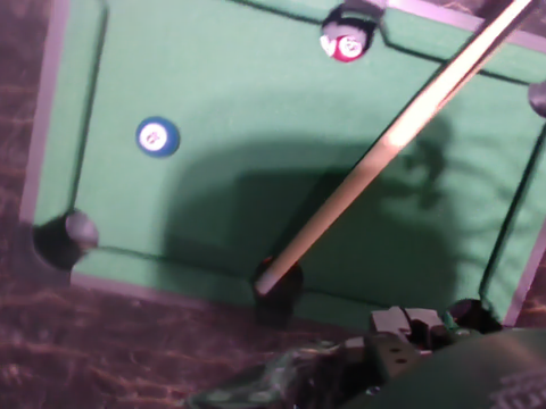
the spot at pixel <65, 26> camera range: 31.3cm.
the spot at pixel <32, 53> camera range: 38.9cm.
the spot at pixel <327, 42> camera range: 35.0cm.
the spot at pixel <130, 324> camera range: 44.3cm.
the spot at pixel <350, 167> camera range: 35.0cm.
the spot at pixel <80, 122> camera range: 33.2cm.
